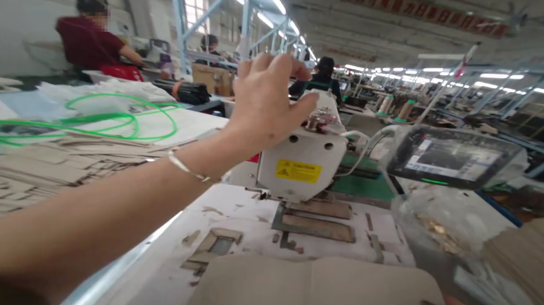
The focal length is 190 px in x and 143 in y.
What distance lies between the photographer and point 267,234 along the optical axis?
1.149 ft

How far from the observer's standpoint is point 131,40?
2.736 m

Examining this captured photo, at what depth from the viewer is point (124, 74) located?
2.226m

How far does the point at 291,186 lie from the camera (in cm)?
29.8

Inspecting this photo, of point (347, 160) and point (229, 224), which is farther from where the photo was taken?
point (347, 160)

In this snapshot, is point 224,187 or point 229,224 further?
point 224,187

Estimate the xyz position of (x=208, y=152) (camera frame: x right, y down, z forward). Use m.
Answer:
(-0.053, 0.001, 0.178)

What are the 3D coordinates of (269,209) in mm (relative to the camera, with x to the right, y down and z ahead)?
(-5, 170, 421)

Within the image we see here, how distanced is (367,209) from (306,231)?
0.665 ft

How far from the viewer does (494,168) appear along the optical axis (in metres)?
0.332

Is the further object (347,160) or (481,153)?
(347,160)

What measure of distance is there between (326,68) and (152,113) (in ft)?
5.827

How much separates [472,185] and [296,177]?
1.294ft

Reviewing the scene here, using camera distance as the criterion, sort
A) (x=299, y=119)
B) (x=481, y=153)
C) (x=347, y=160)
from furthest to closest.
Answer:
(x=347, y=160), (x=481, y=153), (x=299, y=119)

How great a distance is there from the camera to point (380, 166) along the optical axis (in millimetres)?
397

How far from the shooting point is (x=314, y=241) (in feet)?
1.105

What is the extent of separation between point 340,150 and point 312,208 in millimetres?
228

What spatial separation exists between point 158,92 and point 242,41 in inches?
47.77

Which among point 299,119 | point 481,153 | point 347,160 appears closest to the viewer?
point 299,119

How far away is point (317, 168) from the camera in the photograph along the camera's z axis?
268 mm

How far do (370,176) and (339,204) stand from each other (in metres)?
0.231

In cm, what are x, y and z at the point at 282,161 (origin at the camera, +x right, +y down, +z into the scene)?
(1.5, 1.8, 27.6)

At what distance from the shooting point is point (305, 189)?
0.294 meters
